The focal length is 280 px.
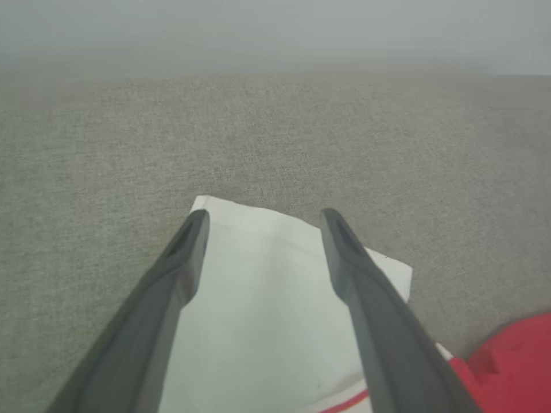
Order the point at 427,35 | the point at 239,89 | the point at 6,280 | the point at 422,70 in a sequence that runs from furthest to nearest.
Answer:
the point at 422,70 → the point at 427,35 → the point at 239,89 → the point at 6,280

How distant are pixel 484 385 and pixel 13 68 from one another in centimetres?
52.7

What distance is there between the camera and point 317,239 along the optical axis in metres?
0.18

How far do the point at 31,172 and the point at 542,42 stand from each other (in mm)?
790

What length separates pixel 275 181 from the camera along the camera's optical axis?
0.644 feet

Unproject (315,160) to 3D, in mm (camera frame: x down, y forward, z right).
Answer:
(-35, 213, 31)

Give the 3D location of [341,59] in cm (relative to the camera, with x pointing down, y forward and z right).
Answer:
(-22.9, 42.8, 10.2)

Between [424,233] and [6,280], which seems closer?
[6,280]

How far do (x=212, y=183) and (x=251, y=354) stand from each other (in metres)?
0.10

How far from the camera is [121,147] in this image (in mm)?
187

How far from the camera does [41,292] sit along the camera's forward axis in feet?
0.46

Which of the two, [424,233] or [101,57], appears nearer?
[424,233]

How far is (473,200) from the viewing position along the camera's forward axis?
22.8cm

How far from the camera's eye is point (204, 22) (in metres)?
0.32

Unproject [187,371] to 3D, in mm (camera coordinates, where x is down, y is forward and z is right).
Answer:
(82, 141, -44)

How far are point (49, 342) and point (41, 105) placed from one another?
0.16 meters

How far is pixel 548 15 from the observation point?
0.44 meters

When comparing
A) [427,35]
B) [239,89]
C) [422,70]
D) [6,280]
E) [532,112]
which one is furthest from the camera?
[422,70]

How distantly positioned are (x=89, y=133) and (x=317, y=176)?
0.16 m

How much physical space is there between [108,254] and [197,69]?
0.31 meters

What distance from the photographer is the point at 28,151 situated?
174 millimetres

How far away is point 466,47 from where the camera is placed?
0.47 metres

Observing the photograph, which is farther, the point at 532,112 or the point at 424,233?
the point at 532,112
